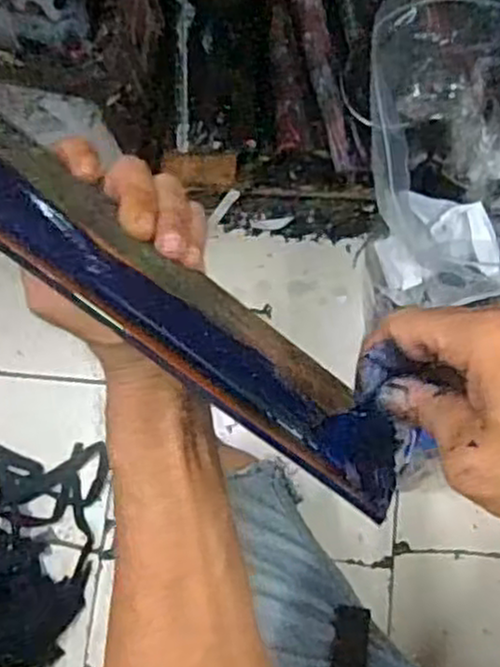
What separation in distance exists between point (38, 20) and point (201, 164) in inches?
7.96

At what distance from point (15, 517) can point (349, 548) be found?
0.342m

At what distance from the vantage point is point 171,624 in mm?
346

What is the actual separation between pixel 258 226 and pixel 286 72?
0.166 m

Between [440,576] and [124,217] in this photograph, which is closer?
[124,217]

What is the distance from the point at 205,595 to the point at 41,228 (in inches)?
7.14

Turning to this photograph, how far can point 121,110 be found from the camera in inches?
31.74

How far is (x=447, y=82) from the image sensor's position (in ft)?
2.079

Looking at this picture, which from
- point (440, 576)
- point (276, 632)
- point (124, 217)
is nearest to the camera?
point (124, 217)

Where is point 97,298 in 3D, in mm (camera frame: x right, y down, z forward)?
(-60, -14, 313)

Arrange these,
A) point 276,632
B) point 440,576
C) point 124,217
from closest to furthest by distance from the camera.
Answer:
point 124,217
point 276,632
point 440,576

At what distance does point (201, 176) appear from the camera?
82.5 cm

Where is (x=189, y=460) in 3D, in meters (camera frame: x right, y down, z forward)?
(-0.028, 0.062, 0.371)

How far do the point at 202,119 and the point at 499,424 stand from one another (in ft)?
2.068

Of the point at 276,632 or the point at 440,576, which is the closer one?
the point at 276,632

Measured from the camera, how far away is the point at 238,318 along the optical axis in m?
0.371

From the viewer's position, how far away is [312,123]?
0.785 meters

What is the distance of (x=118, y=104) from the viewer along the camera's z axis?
80.9 cm

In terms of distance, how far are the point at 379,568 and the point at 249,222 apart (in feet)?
1.313

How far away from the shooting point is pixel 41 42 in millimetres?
713

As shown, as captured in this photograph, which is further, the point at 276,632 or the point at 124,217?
the point at 276,632

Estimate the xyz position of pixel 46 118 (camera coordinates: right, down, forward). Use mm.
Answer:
(-170, -183, 673)

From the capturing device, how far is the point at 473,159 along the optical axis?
648 millimetres
